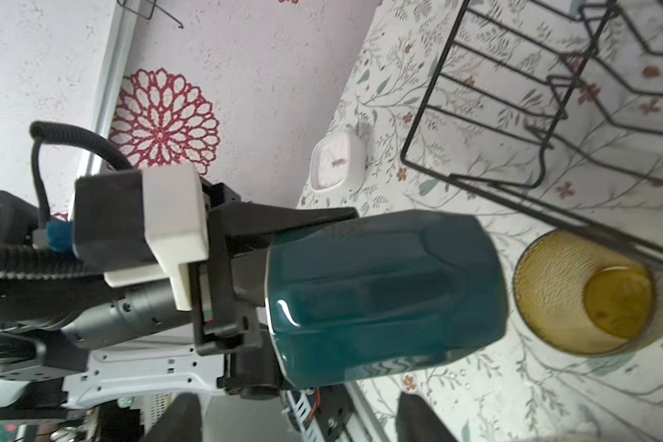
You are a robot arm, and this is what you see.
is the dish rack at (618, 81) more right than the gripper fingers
Yes.
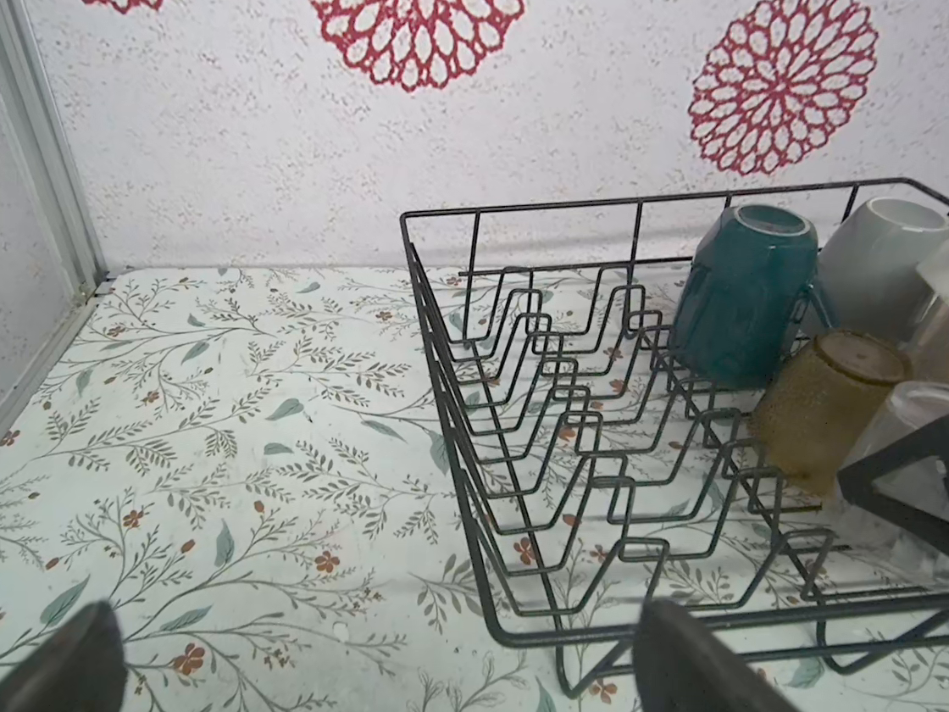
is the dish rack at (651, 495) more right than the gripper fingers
Yes.
